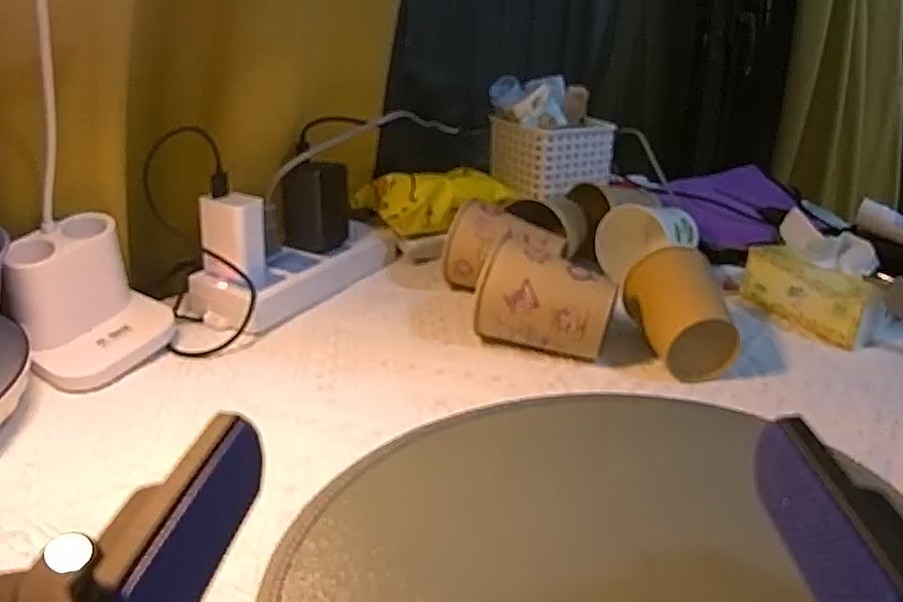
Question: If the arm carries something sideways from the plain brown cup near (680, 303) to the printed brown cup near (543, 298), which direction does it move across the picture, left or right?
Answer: Left.

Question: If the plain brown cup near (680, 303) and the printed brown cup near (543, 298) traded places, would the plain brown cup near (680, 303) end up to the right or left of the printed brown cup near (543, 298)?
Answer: Left.

